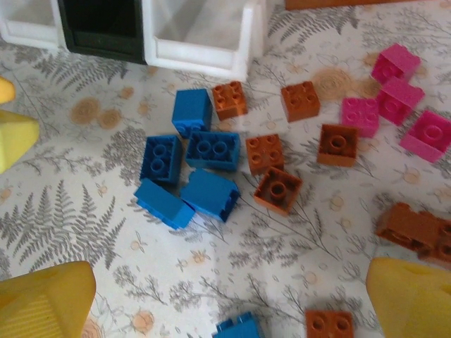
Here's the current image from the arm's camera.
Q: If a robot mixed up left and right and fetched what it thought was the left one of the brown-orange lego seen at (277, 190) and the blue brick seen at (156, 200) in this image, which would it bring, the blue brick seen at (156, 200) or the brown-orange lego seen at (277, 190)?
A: the brown-orange lego
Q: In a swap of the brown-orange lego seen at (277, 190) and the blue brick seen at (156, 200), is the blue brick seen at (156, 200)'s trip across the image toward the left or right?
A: right
